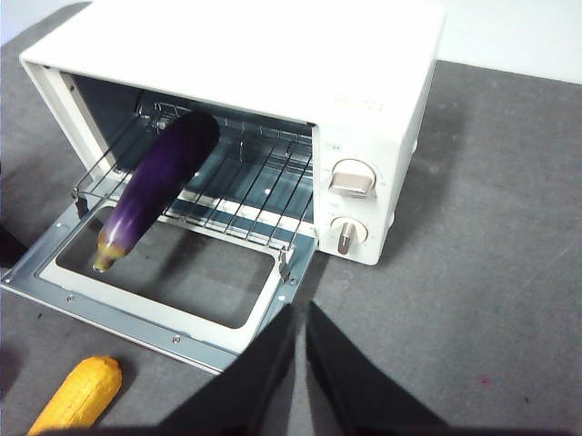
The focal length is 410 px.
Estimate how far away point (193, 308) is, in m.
0.438
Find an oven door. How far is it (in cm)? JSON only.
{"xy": [137, 291], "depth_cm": 45.2}
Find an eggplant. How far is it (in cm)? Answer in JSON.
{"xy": [155, 186], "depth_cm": 42.2}
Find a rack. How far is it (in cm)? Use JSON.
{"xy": [246, 186], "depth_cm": 52.5}
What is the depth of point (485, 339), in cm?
40.6
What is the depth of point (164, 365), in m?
0.401
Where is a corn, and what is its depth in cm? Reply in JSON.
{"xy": [77, 395], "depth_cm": 34.8}
